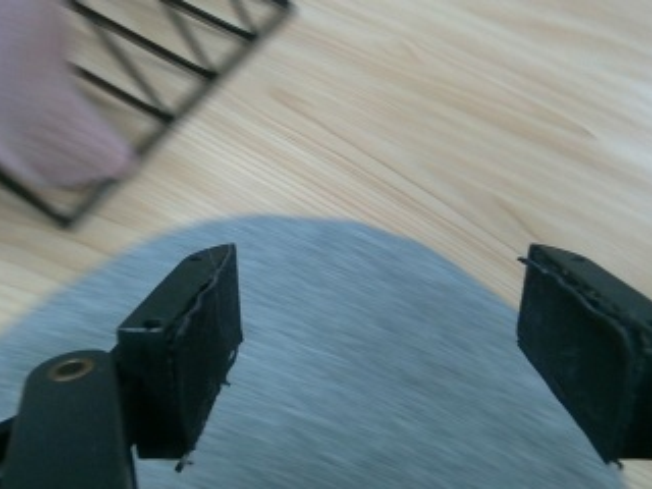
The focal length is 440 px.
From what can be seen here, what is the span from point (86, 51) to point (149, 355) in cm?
21.2

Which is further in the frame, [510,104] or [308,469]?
[510,104]

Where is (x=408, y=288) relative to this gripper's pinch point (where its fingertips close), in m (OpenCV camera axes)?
(0.018, 0.010, 0.054)

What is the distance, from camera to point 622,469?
0.448ft

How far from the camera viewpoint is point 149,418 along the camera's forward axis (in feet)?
0.23

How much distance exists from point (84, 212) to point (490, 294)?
167mm

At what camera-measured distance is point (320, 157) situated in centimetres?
19.7

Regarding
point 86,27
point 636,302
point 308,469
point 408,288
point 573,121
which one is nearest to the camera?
point 636,302

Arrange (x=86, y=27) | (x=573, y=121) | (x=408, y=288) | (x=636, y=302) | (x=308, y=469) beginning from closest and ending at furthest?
(x=636, y=302) → (x=308, y=469) → (x=408, y=288) → (x=573, y=121) → (x=86, y=27)

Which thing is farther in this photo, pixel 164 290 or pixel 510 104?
pixel 510 104

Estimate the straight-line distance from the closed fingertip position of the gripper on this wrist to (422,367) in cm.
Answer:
6.0

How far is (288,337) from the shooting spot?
16.1 cm

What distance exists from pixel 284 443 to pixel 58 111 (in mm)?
141

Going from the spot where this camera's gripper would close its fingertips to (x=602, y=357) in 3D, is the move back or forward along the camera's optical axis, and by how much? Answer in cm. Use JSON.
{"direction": "back", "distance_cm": 4.2}

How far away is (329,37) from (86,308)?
0.560ft

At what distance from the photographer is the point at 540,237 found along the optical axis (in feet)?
0.59

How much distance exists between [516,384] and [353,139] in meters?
0.12

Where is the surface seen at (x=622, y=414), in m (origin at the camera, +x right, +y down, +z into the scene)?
(0.046, 0.026, 0.066)

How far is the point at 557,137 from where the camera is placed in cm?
20.2

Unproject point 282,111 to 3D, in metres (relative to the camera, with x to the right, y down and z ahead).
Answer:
(-0.020, -0.063, 0.208)

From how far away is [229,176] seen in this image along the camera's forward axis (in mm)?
194

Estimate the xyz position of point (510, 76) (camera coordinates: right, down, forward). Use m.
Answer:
(0.093, -0.084, 0.218)

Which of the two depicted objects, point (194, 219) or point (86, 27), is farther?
point (86, 27)

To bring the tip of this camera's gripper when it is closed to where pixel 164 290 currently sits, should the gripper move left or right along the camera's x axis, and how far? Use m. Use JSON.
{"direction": "left", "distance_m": 0.042}

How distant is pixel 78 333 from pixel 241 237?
0.07 meters

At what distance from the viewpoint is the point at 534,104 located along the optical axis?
210mm

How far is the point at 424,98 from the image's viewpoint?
0.21 m
